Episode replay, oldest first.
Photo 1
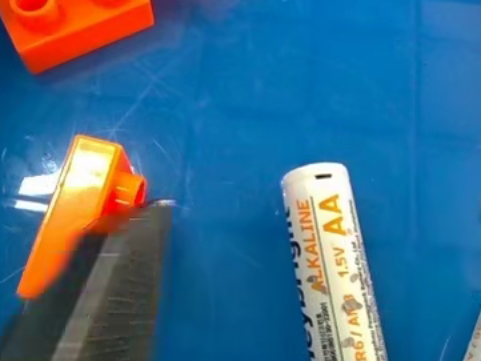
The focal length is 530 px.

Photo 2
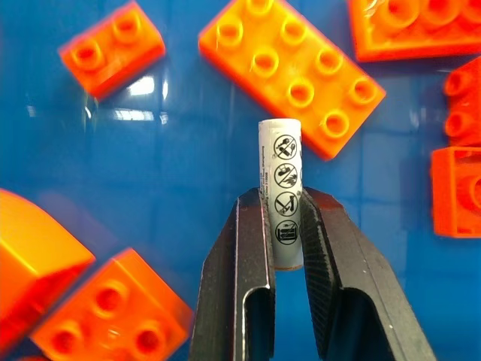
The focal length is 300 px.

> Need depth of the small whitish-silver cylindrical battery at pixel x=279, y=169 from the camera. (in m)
0.091 metres.
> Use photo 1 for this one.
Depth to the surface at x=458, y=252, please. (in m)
0.118 metres.
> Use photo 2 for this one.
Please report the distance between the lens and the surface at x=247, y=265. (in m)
0.062 metres.
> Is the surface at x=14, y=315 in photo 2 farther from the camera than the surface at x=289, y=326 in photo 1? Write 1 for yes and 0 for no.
0
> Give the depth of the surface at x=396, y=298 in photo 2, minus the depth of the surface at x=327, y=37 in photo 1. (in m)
-0.080 metres.
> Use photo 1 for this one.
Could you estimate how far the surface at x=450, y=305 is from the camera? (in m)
0.114 metres.
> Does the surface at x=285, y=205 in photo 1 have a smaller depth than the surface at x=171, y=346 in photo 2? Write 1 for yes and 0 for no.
0
